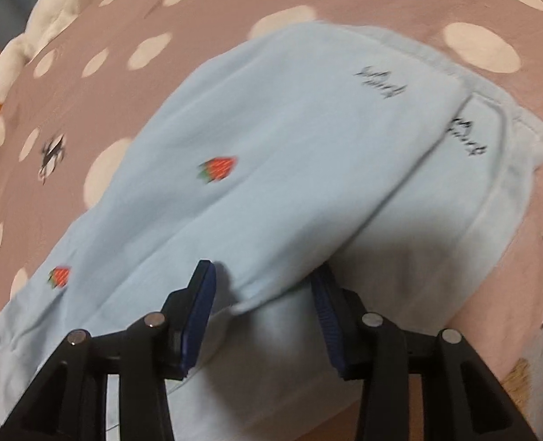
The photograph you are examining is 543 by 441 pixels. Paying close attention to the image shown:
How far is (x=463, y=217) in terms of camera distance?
109 mm

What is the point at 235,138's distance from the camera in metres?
0.148

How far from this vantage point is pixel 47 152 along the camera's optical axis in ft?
0.949

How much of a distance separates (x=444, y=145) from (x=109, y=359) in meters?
0.174

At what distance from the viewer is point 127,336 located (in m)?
0.069

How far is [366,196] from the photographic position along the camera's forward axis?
0.119 metres

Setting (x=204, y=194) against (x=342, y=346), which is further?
(x=204, y=194)

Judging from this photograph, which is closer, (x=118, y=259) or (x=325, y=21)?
(x=118, y=259)

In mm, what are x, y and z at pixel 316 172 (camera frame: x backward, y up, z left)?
(-129, 23, -22)

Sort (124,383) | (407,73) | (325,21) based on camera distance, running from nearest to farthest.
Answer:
(124,383), (407,73), (325,21)

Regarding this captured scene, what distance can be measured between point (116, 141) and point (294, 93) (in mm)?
174

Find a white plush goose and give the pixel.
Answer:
(58,11)

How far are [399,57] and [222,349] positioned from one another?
0.199m

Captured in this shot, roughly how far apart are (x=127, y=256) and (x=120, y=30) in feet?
1.522

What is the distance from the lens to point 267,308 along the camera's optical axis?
125 millimetres

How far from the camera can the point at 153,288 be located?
0.133m

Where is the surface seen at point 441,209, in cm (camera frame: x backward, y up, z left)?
(-11.3, 0.4, -8.2)

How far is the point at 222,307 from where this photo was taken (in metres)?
0.122
